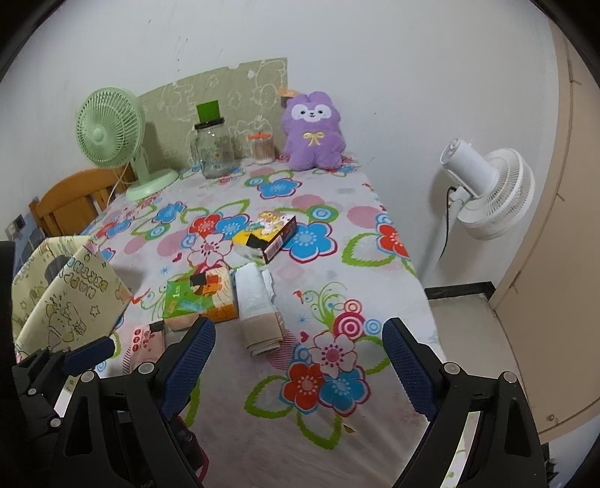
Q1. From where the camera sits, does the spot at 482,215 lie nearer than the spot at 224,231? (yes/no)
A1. No.

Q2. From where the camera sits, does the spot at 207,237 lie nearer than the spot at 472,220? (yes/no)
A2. Yes.

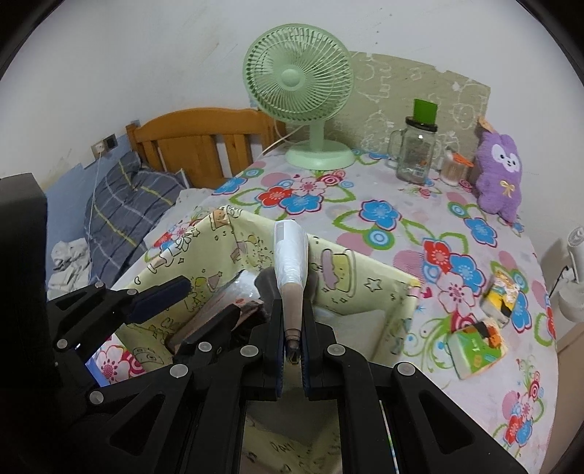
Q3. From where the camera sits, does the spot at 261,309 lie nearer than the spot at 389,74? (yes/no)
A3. Yes.

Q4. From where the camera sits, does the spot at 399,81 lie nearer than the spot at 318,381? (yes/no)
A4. No.

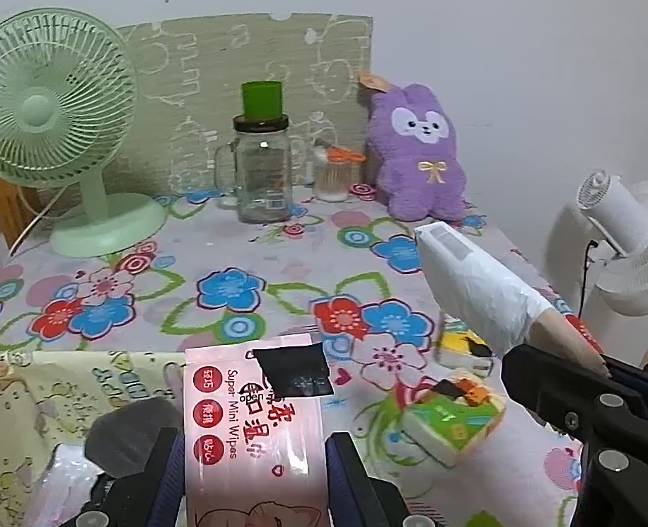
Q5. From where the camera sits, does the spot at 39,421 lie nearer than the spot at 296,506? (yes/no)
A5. No.

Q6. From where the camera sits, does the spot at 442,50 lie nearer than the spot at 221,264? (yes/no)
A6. No.

